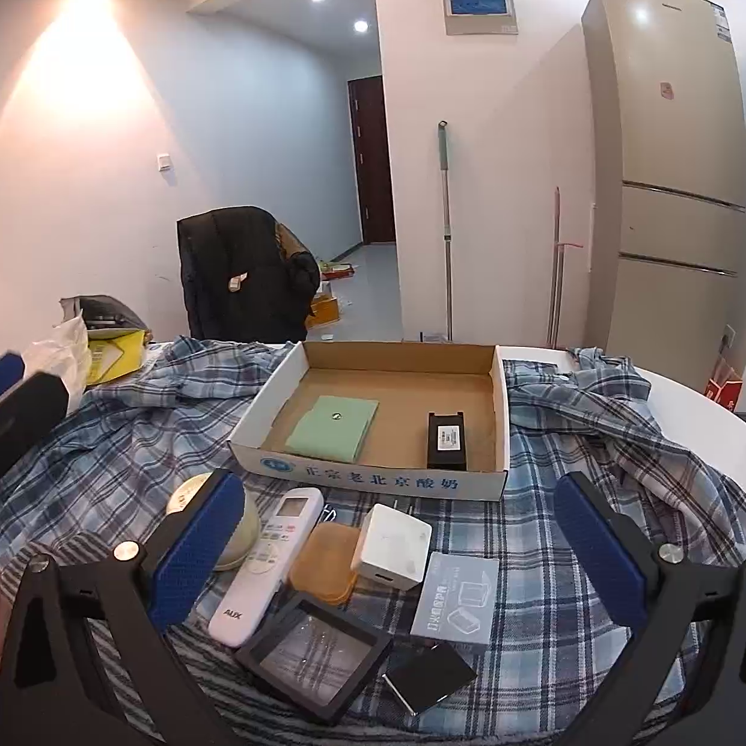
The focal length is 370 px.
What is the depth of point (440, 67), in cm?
124.3
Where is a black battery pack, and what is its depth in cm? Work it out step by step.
Position in the image: (445, 430)
Opposite edges: (428, 441), (464, 441)
Size in the image = 464 − 428 = 36 px
Actual size ≈ 3.2 cm
Distance from the camera = focal length × actual size / size in the image = 370 × 3.2 / 36 = 32.9 cm
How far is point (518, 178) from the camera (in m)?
1.416
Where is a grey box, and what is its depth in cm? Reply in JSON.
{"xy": [458, 595], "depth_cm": 19.2}
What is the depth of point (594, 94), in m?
1.048
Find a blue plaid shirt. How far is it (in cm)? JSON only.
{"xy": [98, 484], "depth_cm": 29.5}
